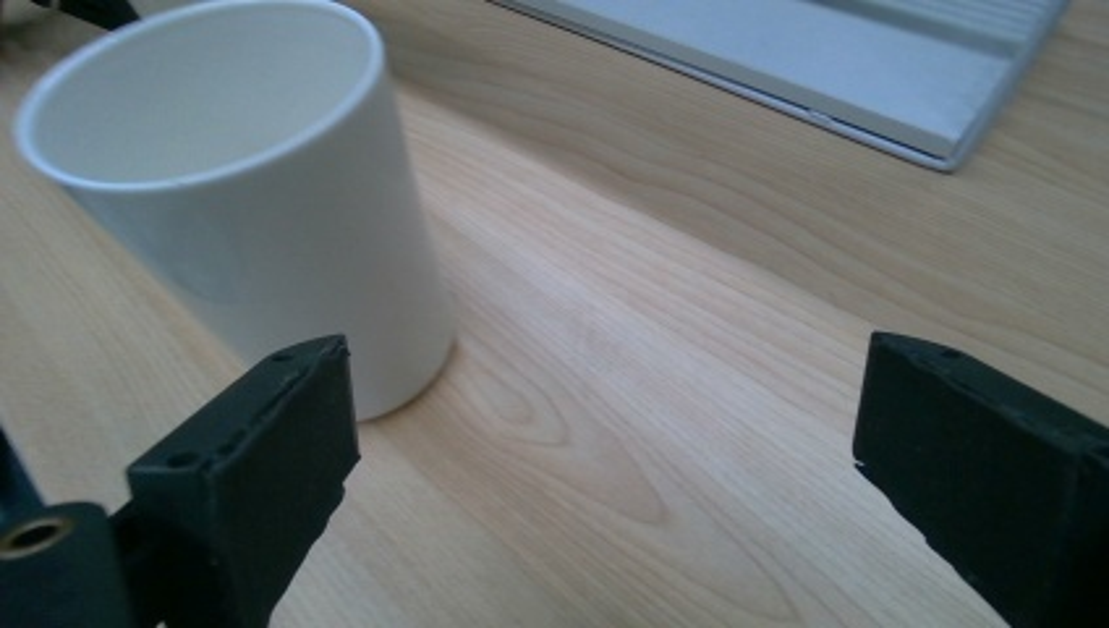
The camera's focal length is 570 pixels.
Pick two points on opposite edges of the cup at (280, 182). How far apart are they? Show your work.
Actual span: about 7.0 cm
Edges: (176, 294), (385, 70)
Apparent span = sqrt((385 - 176)^2 + (294 - 70)^2) = 306 px
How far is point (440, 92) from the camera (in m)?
0.295
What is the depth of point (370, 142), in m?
0.117
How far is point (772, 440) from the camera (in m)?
0.174
